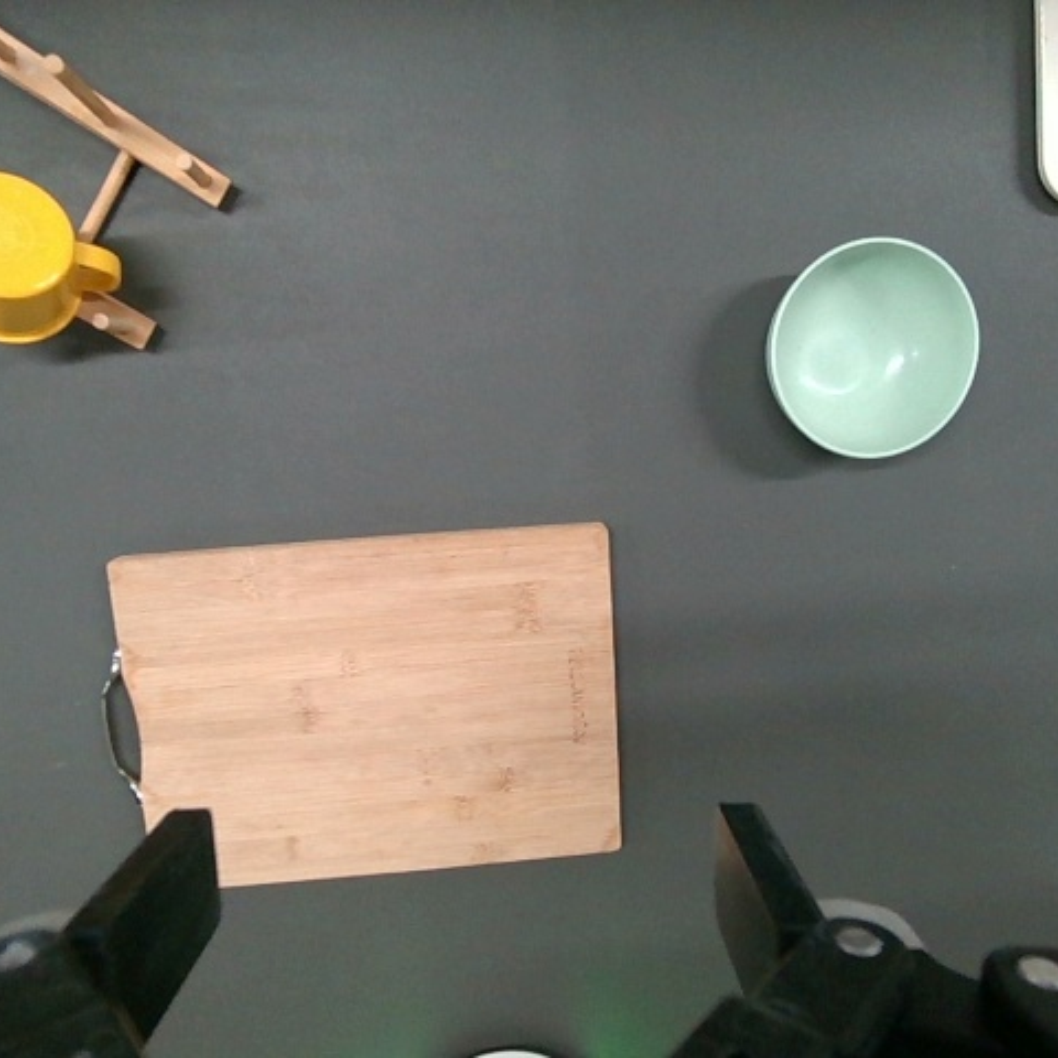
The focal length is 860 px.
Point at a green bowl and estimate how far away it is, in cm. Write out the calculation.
Location: (876, 336)
Edges: (872, 239), (872, 457)
Span in pixels = 457 - 239 = 218 px
Physical span ≈ 13.5 cm
Depth = focal length · physical span / span in pixels = 860 · 13.5 / 218 = 53.3 cm
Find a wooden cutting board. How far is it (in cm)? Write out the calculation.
Location: (391, 704)
Edges: (138, 724), (612, 686)
Span in pixels = √((612 - 138)² + (724 - 686)²) = 476 px
Physical span ≈ 32.4 cm
Depth = focal length · physical span / span in pixels = 860 · 32.4 / 476 = 58.5 cm
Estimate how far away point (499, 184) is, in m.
0.547
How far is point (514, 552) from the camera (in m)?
0.573
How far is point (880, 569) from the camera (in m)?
0.609
